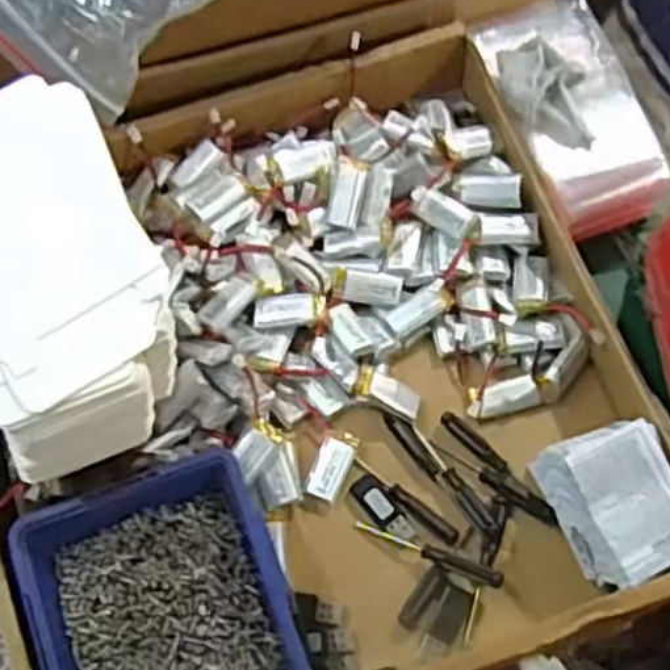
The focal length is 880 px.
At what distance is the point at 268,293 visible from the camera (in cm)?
54.0

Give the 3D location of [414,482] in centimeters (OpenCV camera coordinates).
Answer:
(4.7, 8.7, 51.3)

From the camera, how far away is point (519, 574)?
0.491 meters

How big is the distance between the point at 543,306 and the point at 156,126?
263 mm

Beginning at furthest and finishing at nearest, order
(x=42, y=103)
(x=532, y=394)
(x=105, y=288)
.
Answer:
(x=532, y=394)
(x=42, y=103)
(x=105, y=288)

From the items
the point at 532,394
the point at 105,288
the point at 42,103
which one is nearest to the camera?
the point at 105,288

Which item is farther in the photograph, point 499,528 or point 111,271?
point 499,528

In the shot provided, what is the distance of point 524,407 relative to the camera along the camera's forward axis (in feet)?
1.720

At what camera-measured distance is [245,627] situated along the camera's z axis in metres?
0.455

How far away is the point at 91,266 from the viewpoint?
430 millimetres

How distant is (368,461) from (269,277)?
0.414 feet

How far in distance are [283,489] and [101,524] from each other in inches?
3.91

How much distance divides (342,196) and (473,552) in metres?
0.225

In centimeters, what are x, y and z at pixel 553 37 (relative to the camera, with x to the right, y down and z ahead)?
(14.7, -20.0, 59.7)

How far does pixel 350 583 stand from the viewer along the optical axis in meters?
0.492

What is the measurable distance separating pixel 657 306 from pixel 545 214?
0.091 m

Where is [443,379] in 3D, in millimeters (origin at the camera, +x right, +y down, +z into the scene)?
(66, 27, 535)

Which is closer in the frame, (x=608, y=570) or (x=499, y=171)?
(x=608, y=570)

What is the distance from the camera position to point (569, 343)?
52.8cm

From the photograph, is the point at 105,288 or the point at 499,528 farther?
the point at 499,528

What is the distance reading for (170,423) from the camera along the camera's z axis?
49.5 cm

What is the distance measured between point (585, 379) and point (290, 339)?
18.1 centimetres

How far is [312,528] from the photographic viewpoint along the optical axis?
508 mm
